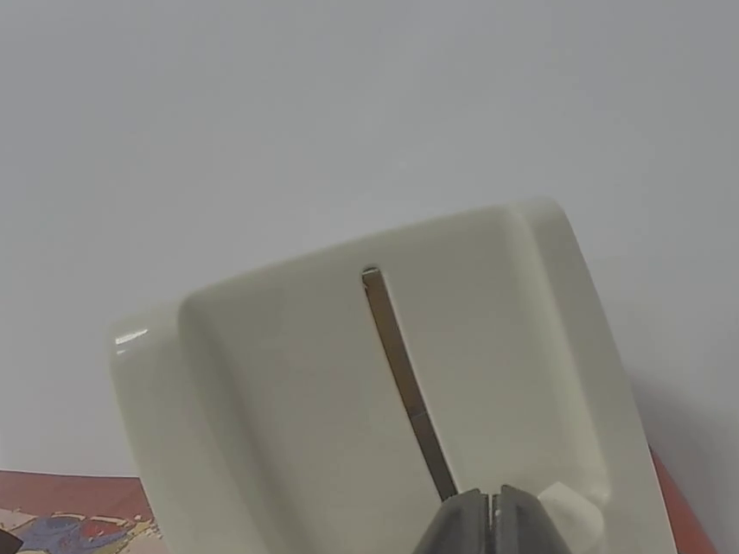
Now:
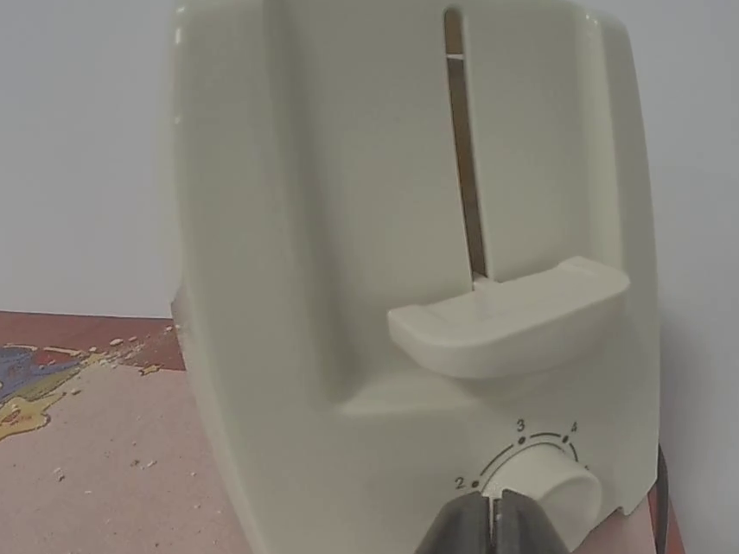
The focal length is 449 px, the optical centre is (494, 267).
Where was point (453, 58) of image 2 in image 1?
[378, 318]
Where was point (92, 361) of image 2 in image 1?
[139, 531]
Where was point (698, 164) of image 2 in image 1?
[691, 251]
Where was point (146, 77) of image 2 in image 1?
[146, 251]
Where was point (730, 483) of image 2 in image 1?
out of view
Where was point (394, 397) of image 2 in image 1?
out of view
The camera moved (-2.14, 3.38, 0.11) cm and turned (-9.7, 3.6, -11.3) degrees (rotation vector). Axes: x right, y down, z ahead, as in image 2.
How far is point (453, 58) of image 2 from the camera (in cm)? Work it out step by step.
In image 1: (378, 318)
Lens distortion: too large to triangulate
Depth by eye ≈ 8.9 cm
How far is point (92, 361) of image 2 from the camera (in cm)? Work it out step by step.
In image 1: (139, 531)
Lens distortion: too large to triangulate
Depth by eye ≈ 30.5 cm
